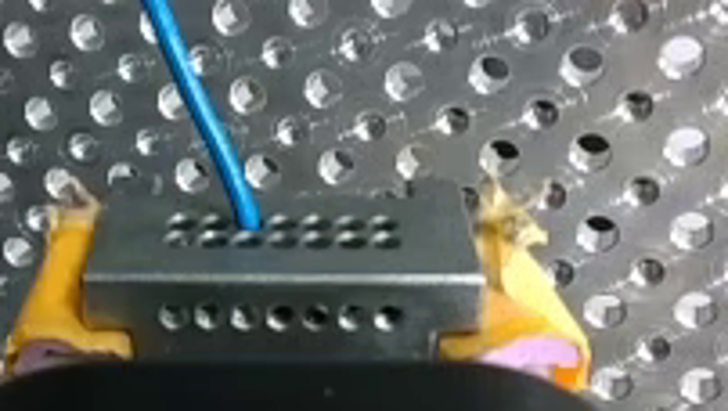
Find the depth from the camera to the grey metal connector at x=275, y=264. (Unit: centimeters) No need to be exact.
Somewhere near 12 cm.

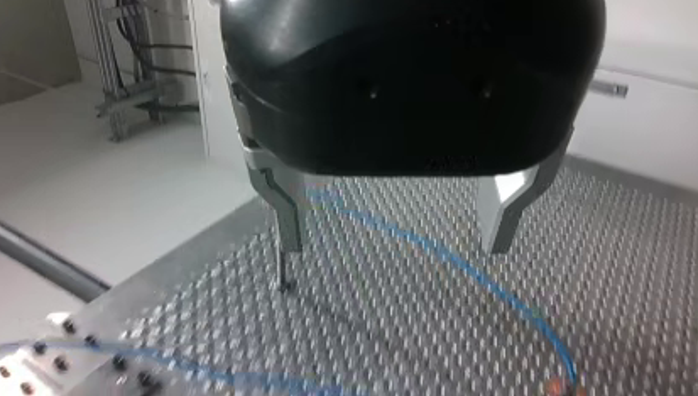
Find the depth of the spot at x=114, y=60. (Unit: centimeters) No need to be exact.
Somewhere near 209 cm.

